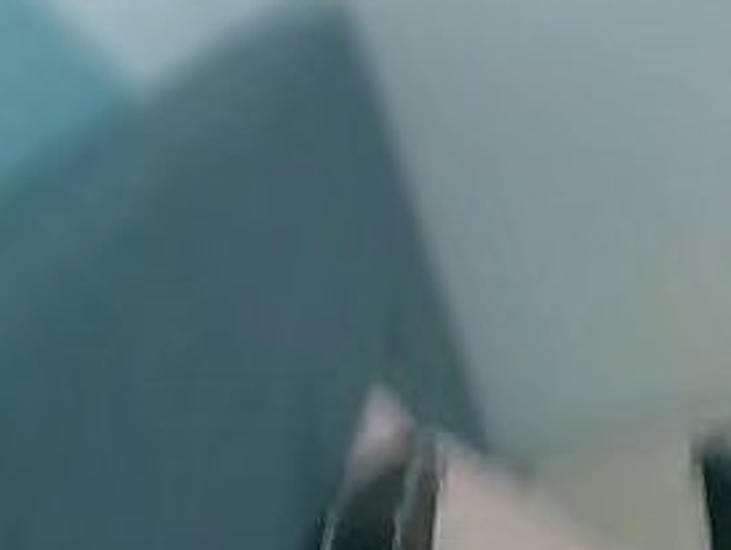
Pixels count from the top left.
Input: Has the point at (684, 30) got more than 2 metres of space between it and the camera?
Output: nope
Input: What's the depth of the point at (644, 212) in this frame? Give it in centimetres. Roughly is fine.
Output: The depth is 87 centimetres.
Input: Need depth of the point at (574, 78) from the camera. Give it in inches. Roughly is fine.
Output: About 33 inches from the camera.
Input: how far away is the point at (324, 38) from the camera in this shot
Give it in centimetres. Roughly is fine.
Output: Roughly 86 centimetres.
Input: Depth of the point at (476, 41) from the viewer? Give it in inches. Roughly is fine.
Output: Roughly 33 inches from the viewpoint.
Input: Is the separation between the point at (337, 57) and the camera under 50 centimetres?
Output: nope
